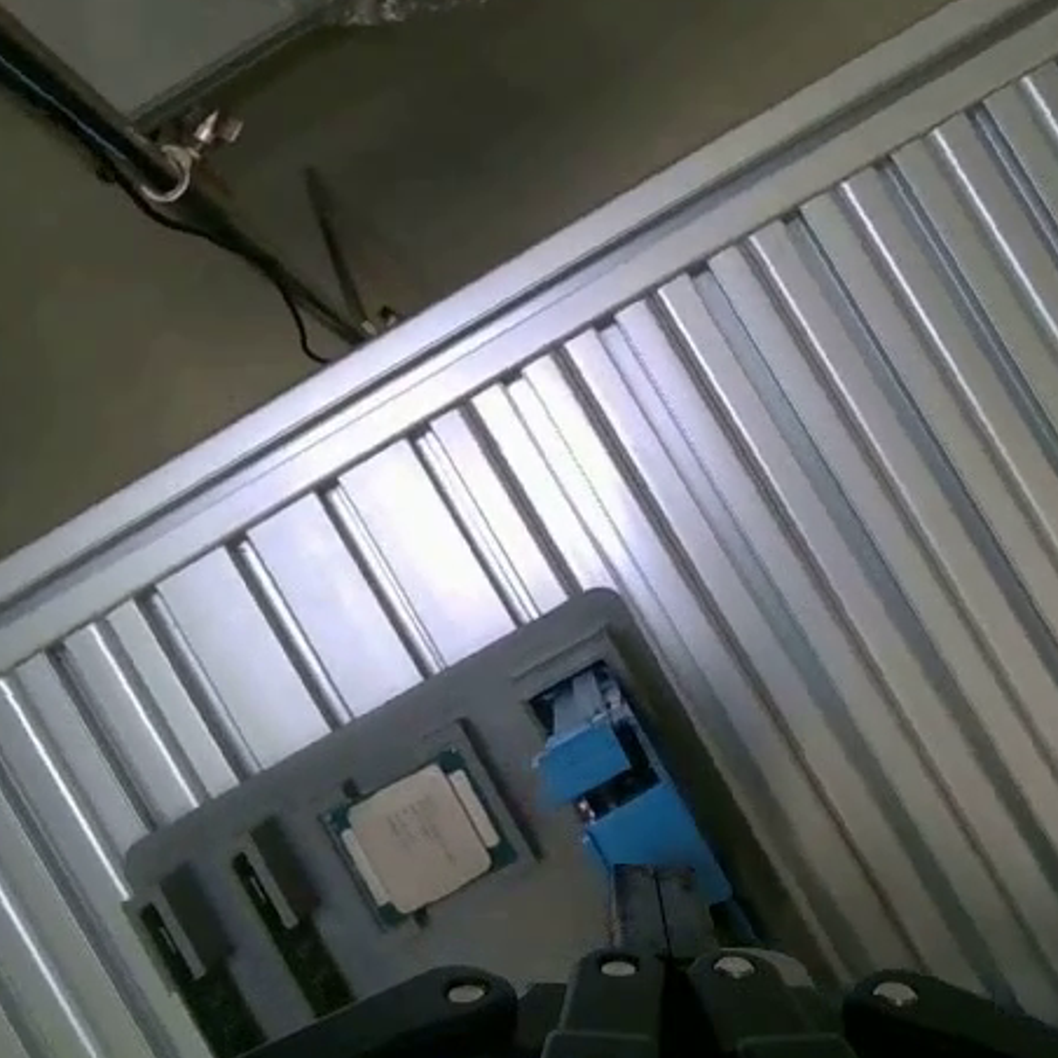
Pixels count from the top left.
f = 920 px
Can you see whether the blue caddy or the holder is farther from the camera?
the holder

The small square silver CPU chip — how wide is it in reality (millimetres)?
49 millimetres

